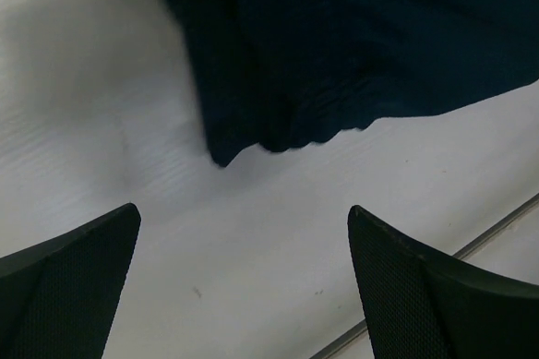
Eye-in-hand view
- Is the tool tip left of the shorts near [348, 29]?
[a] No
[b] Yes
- [b] Yes
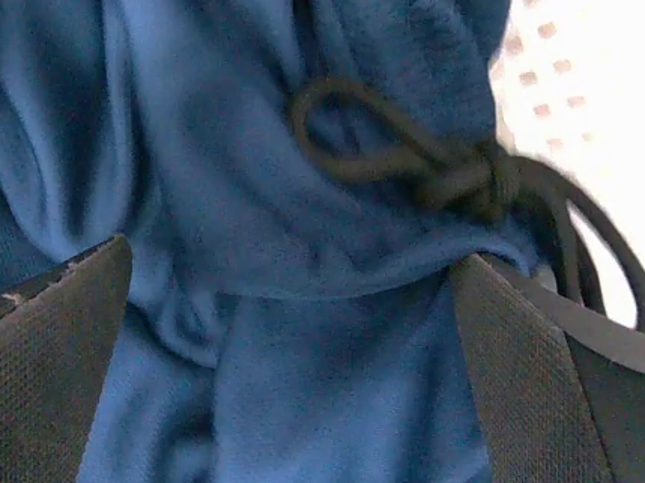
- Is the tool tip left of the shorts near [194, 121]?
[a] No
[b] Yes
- [a] No
